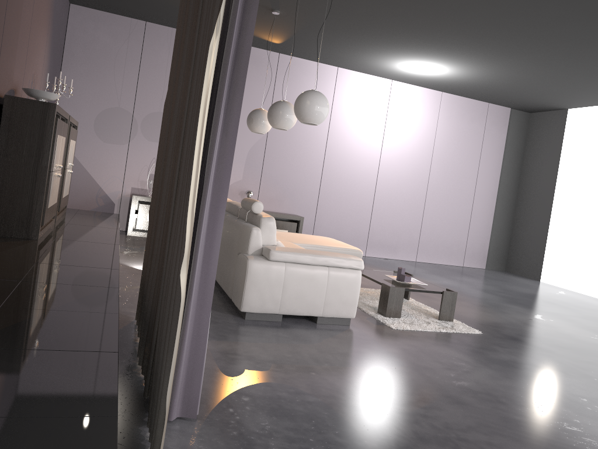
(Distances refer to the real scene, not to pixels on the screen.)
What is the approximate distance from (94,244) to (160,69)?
3.91 m

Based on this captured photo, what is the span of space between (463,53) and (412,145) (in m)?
2.47

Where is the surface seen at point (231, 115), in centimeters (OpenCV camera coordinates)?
(-27, -33, 206)

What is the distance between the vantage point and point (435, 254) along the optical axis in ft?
30.2

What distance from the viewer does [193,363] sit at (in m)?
2.11

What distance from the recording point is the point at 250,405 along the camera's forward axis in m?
2.37

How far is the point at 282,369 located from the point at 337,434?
0.72 metres

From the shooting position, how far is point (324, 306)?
12.9ft

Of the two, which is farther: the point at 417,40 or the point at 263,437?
the point at 417,40

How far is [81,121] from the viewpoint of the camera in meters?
7.17

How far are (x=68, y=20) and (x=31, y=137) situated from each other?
3757 mm

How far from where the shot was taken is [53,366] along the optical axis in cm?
175

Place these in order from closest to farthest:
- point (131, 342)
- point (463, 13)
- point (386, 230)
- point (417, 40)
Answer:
point (131, 342) → point (463, 13) → point (417, 40) → point (386, 230)

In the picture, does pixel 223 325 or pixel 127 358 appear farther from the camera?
pixel 223 325

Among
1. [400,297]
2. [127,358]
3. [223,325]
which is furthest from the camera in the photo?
[400,297]

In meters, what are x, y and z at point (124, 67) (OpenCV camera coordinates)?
(-2.47, -1.85, 7.29)

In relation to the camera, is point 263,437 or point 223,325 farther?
point 223,325

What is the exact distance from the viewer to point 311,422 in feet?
7.49

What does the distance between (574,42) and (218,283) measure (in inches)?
180

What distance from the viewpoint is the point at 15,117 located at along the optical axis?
3.94 meters

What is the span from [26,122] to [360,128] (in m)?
5.57

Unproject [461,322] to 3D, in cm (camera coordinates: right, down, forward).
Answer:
(150, 114, 477)

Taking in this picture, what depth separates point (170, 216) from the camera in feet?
7.32
